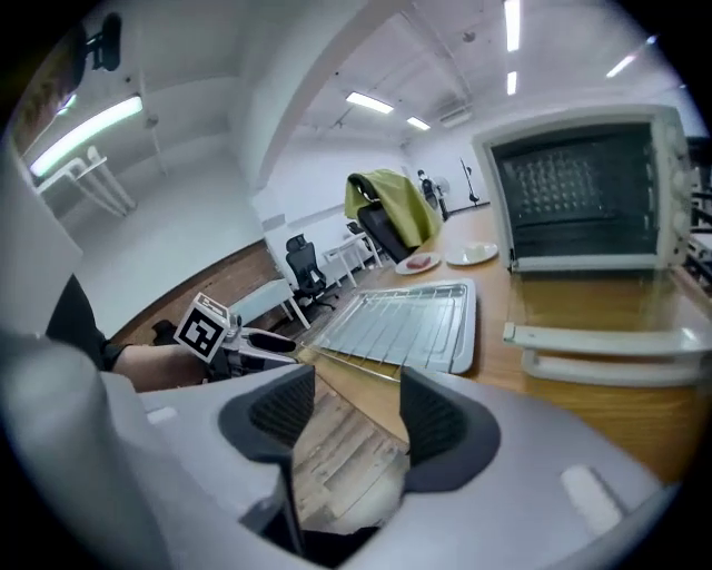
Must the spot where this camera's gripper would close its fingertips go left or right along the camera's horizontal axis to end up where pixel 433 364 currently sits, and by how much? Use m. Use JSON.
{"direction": "right", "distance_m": 0.112}

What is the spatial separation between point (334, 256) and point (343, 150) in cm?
255.2

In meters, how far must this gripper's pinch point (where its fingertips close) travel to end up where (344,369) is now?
0.206

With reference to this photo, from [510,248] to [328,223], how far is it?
11.026 feet

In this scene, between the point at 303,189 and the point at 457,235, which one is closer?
the point at 457,235

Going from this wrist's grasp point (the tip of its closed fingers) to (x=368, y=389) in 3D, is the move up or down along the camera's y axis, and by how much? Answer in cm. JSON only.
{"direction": "down", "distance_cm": 10.1}

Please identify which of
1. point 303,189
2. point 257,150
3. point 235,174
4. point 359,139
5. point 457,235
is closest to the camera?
point 457,235

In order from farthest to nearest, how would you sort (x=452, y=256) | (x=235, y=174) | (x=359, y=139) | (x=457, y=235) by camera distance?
(x=359, y=139)
(x=235, y=174)
(x=457, y=235)
(x=452, y=256)

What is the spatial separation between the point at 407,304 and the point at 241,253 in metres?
2.790

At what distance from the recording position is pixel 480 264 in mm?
368

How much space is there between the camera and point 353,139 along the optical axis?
11.221 ft

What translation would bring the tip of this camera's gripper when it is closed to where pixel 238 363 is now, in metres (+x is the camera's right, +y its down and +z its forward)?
(-0.166, 0.060, 0.098)

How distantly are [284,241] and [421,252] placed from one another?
8.154 feet

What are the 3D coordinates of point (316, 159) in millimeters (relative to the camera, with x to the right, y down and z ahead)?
(-822, -2585, 2910)

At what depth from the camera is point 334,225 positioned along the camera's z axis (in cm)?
334.7

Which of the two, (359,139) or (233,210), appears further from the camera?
(359,139)

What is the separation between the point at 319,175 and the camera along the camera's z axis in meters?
2.995

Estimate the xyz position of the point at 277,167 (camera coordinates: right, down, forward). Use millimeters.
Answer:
(-1409, -2118, 2467)

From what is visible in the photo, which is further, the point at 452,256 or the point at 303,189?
the point at 303,189

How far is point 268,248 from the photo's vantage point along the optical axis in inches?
101.05

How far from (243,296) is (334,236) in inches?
80.12

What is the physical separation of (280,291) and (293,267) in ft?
1.115

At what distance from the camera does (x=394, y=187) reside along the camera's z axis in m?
0.750

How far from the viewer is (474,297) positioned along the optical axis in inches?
10.23

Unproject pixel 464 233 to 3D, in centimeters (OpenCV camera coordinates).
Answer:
(45.0, -22.3, 61.8)

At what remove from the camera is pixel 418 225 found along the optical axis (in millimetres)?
823

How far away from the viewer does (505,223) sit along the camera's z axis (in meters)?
0.234
